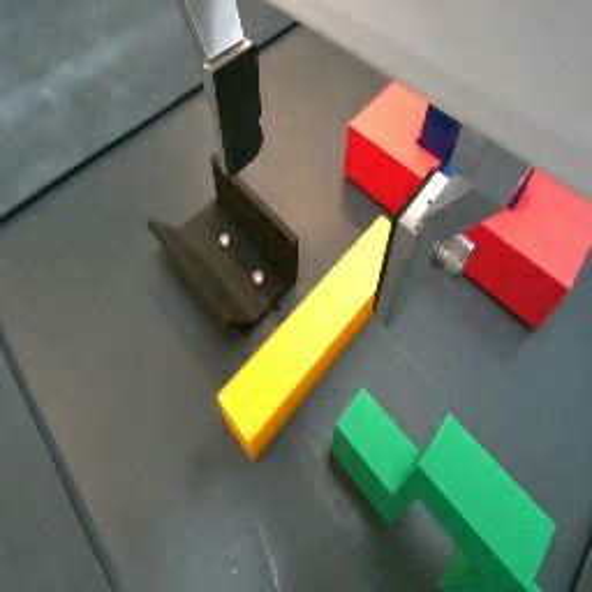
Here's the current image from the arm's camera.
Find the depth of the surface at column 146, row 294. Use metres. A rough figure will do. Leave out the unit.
0.35
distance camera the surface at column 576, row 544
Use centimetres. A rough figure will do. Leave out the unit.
26
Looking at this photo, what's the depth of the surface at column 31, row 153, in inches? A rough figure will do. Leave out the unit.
16
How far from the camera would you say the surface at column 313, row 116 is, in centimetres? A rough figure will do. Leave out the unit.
47
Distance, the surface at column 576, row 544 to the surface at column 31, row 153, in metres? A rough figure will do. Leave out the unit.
0.58
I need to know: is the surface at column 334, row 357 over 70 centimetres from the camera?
No
